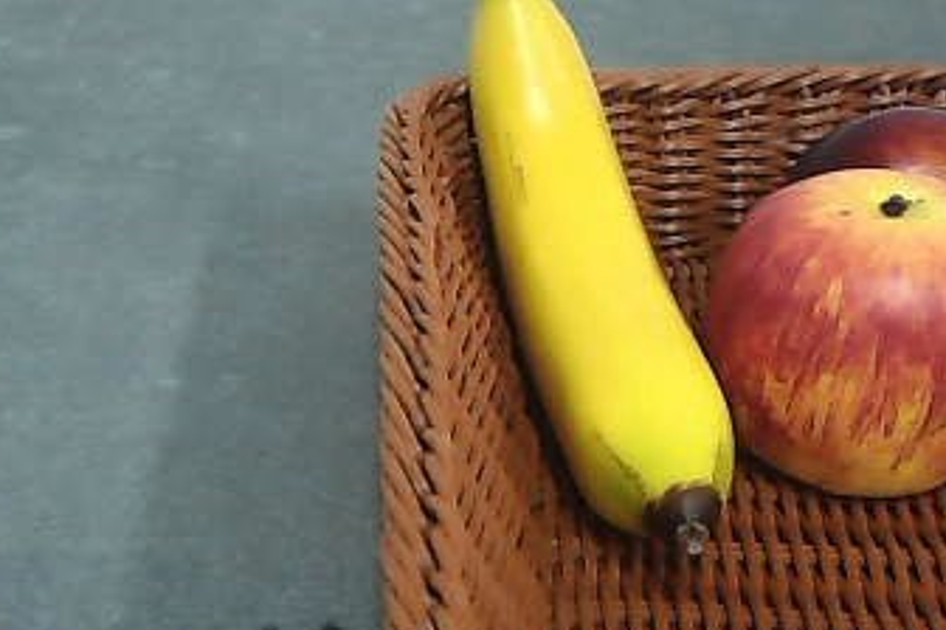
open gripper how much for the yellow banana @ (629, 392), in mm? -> 38 mm
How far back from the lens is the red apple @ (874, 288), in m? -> 0.275 m
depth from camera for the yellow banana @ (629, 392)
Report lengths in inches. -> 10.8 in
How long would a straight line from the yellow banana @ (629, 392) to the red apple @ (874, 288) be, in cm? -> 5.7 cm
